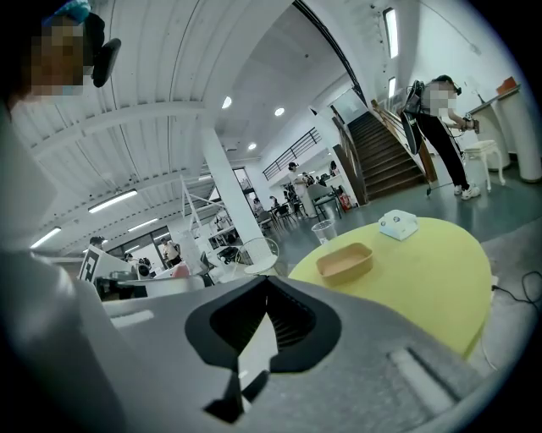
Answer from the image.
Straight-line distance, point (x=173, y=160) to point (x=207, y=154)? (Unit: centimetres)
Straight line: 128 cm.
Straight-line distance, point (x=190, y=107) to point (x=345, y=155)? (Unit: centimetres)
Straight line: 269 cm.
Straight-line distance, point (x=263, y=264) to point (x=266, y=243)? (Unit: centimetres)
Straight line: 43 cm.
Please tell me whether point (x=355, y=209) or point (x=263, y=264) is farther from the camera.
Point (x=355, y=209) is more distant.
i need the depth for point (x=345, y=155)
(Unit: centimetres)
Estimated at 212 cm.
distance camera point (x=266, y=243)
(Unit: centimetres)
Around 182 cm.
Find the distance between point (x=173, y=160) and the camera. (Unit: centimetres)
I'd estimate 233 cm.
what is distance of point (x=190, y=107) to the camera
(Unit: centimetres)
Estimated at 131 cm.
